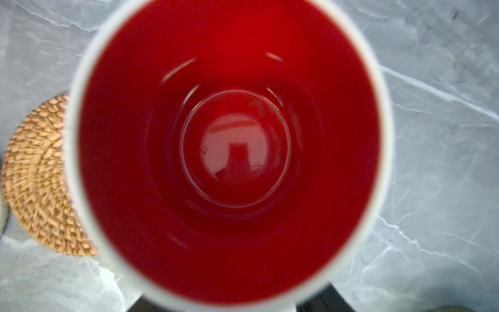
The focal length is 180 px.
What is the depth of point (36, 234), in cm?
12.2
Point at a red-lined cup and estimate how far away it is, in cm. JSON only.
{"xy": [229, 127], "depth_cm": 12.5}
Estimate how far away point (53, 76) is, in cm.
12.8
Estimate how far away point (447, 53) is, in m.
0.139
